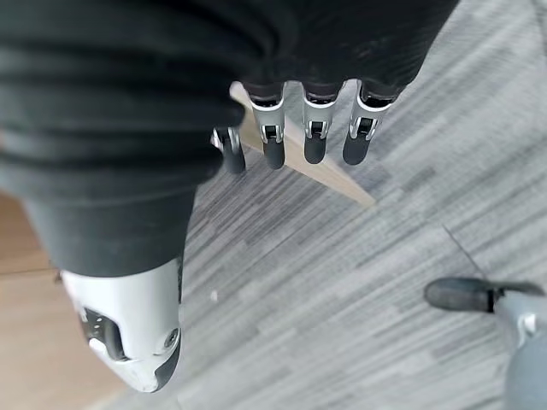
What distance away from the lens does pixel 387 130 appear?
572 millimetres

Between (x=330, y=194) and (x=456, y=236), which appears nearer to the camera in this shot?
(x=456, y=236)

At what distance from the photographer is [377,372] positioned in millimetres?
598

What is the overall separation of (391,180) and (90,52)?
0.614 meters

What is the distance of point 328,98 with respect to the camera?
12.6 cm

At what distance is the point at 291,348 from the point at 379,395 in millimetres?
215

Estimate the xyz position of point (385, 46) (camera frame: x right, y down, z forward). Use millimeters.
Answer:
(33, -46, 72)

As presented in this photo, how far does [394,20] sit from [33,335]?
3.400ft

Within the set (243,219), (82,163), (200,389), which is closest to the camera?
(82,163)

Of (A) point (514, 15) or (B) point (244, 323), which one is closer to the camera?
(A) point (514, 15)

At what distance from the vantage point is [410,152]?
55.3cm

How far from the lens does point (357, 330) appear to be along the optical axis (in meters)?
0.614

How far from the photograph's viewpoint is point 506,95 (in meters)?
0.480

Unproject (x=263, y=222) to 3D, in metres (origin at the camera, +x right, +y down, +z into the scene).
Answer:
(0.006, 0.011, 0.723)

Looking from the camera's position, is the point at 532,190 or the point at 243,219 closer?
the point at 532,190

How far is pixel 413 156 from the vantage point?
1.809 feet

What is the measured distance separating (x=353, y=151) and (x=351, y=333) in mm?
559

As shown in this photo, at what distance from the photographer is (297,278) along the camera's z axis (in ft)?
2.227

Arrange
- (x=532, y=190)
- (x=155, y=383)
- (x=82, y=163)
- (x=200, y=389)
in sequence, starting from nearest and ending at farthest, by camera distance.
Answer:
1. (x=82, y=163)
2. (x=155, y=383)
3. (x=532, y=190)
4. (x=200, y=389)

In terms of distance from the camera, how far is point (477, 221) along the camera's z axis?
0.506 meters

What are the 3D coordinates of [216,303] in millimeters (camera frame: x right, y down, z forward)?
(-134, 256, 809)

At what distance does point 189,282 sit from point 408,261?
0.623 metres

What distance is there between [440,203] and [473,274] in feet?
0.474
